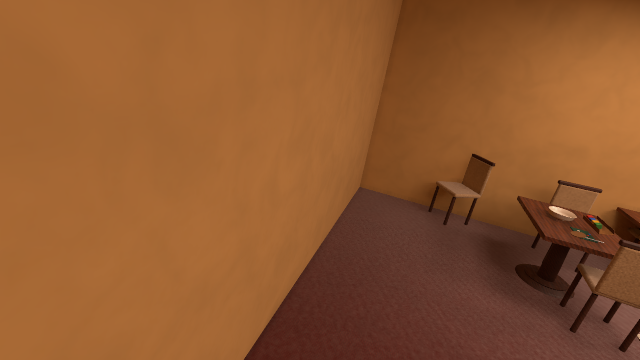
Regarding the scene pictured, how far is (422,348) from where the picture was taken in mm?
2475

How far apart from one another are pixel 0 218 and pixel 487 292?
146.43 inches

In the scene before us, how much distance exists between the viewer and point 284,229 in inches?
87.17

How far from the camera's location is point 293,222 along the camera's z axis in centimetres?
237.0

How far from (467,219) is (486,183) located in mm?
619

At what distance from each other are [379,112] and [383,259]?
2.404 m

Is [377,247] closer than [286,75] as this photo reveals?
No

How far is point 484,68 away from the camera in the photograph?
4.286 m

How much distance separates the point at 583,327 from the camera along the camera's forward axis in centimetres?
301.6

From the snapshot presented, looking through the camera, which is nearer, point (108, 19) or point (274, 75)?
point (108, 19)

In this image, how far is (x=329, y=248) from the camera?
11.611ft

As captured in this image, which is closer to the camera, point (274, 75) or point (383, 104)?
point (274, 75)

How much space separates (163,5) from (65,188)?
0.504 meters

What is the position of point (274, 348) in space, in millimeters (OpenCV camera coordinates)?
(-326, 1206, 2260)

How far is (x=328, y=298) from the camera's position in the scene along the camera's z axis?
2812 mm

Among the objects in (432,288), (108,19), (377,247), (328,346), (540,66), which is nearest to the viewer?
(108,19)

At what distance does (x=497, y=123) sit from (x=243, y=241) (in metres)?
4.173

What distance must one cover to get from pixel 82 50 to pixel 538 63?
4.919 metres

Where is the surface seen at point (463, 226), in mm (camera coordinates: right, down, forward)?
(2107, 683, 4636)

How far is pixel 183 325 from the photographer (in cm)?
131.0

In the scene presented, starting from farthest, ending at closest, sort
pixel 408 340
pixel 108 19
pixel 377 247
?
pixel 377 247
pixel 408 340
pixel 108 19

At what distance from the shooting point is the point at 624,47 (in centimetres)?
375.6

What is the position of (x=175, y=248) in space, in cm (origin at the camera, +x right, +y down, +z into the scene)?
(-51.3, 24.3, 112.2)
